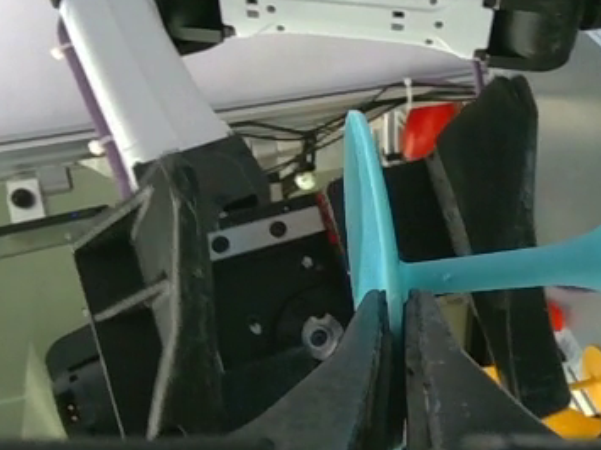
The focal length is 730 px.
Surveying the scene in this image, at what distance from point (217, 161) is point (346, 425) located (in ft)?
0.937

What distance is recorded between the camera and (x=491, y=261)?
0.155 metres

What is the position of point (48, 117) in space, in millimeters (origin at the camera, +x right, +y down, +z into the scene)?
(-278, -122, 865)

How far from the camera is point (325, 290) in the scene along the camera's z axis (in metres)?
0.256

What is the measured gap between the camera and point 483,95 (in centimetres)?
20.0

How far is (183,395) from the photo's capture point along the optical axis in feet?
0.633

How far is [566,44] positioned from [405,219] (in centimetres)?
32.1

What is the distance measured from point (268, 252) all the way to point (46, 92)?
2.188 feet

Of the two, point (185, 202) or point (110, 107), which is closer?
point (185, 202)

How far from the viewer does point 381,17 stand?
514mm

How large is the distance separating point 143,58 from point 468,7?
21.9cm

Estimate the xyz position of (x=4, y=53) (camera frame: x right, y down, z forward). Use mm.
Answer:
(-307, -182, 814)

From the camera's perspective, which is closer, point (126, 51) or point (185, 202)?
point (185, 202)

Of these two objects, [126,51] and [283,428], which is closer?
[283,428]

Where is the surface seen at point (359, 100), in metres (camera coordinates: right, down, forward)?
(0.075, -0.153, 0.898)

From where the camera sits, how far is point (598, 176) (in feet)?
2.241

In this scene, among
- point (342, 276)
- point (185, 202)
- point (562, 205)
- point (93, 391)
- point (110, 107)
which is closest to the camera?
point (185, 202)

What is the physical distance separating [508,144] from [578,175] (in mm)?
580

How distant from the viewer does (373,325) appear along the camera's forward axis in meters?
0.114

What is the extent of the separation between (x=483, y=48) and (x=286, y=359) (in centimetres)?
35.1

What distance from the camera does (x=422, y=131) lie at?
3.412ft

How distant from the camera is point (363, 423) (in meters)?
0.078

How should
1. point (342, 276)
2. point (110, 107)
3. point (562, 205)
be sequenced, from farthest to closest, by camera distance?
point (562, 205)
point (110, 107)
point (342, 276)
